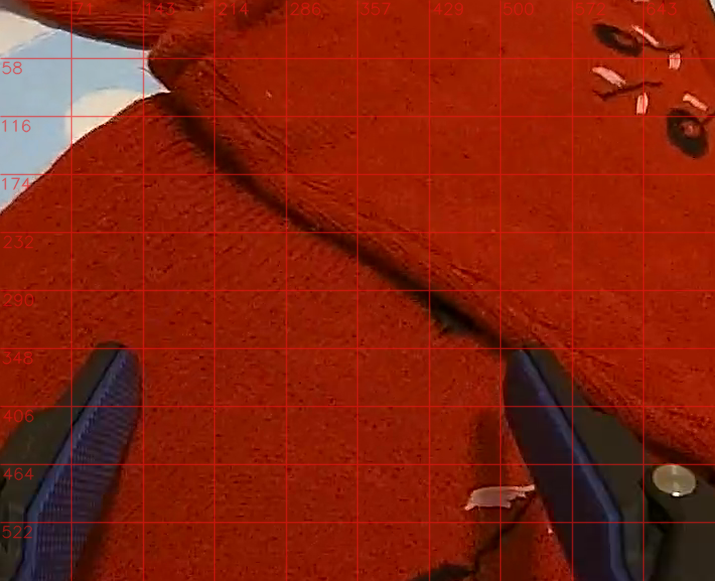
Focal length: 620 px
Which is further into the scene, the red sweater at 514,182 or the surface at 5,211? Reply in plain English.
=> The red sweater at 514,182 is farther.
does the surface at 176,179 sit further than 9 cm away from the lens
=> Yes.
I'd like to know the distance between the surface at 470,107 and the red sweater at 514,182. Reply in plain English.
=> Estimated: 2.9 cm.
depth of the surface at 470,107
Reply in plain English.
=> Depth: 18.0 cm.
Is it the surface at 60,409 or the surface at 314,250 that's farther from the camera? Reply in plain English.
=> It would be the surface at 314,250.
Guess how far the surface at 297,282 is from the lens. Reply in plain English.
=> Around 13.8 cm.
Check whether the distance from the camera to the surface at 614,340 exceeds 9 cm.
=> Yes.
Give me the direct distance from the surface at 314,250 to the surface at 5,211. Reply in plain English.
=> Best guess: 7.3 cm.
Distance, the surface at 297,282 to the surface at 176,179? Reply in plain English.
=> It comes to 3.8 cm.
